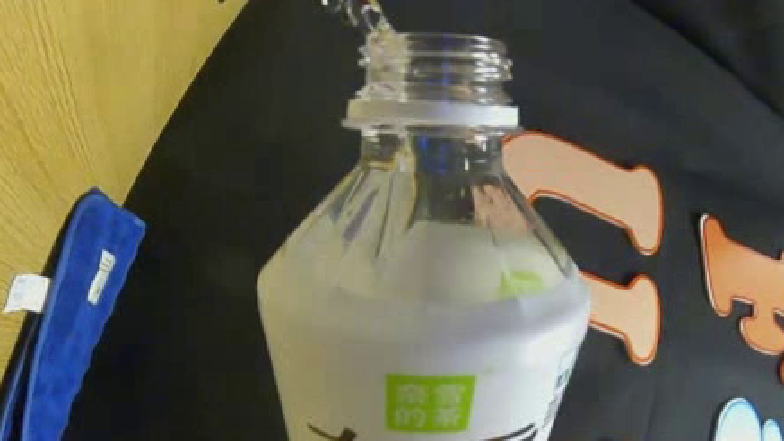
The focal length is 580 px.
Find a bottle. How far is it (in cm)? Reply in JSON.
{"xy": [418, 287], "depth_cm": 7.7}
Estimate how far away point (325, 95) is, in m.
0.60
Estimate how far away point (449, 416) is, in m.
0.08
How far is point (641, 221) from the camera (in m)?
0.75
